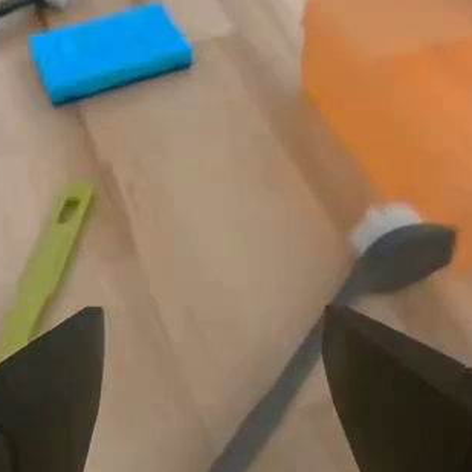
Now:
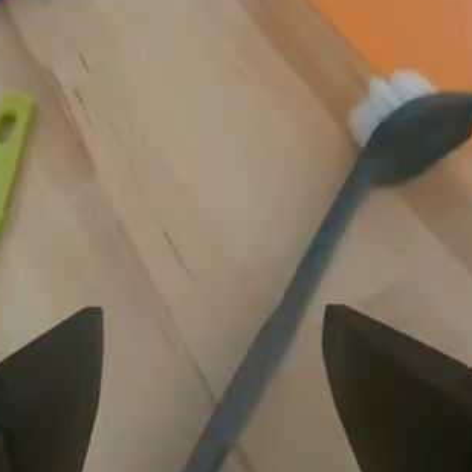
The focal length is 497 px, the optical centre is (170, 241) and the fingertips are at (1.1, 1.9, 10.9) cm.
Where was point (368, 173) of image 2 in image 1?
[361, 281]
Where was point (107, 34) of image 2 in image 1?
[159, 141]
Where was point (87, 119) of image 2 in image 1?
[135, 212]
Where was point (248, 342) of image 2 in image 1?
[247, 411]
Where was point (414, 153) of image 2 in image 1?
[401, 270]
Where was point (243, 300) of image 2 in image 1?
[246, 376]
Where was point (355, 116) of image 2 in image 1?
[355, 233]
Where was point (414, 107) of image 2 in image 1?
[402, 233]
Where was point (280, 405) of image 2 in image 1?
[269, 469]
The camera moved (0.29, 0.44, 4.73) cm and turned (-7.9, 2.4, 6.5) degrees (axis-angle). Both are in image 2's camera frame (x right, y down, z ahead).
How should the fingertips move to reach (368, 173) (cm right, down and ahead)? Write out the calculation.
In image 1: (361, 281)
Lens distortion: small
Corrected for the turn = (361, 281) rotated by (7.9, -2.4, -6.5) degrees = (337, 192)
Parallax in x = 337 − 368 = -31 px
Pixels from centre = 337 − 170 = 167 px
Depth = (focal length × move right − pixels from centre × move ahead) ÷ parallax = (497 × 0.29 − 167 × 4.73) ÷ (-31) = (144.13 − 789.91) ÷ (-31) = -645.78 ÷ (-31) = 20.8 cm
Right of the camera = (x − centre x) × depth ÷ focal length = (368 − 170) × 20.8 ÷ 497 = 8.3 cm
Down from the camera = (y − centre y) × depth ÷ focal length = (173 − 241) × 20.8 ÷ 497 = -2.8 cm
From the fingertips = (right, down, depth) − fingertips = (8.3, -2.8, 20.8) − (1.1, 1.9, 10.9) = (7.2, -4.7, 9.9) cm
Between the fingers? no
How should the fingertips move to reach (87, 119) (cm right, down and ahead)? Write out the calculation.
In image 1: (135, 212)
Lens distortion: small
Corrected for the turn = (135, 212) rotated by (7.9, -2.4, -6.5) degrees = (106, 148)
Parallax in y = 148 − 119 = 29 px
Pixels from centre = 148 − 241 = -93 px
Depth = (focal length × move down − pixels from centre × move ahead) ÷ parallax = (497 × 0.44 − (-93) × 4.73) ÷ 29 = (218.68 − (-439.89)) ÷ 29 = 658.57 ÷ 29 = 22.7 cm
Right of the camera = (x − centre x) × depth ÷ focal length = (87 − 170) × 22.7 ÷ 497 = -3.8 cm
Down from the camera = (y − centre y) × depth ÷ focal length = (119 − 241) × 22.7 ÷ 497 = -5.6 cm
From the fingertips = (right, down, depth) − fingertips = (-3.8, -5.6, 22.7) − (1.1, 1.9, 10.9) = (-4.9, -7.5, 11.8) cm
Between the fingers? no
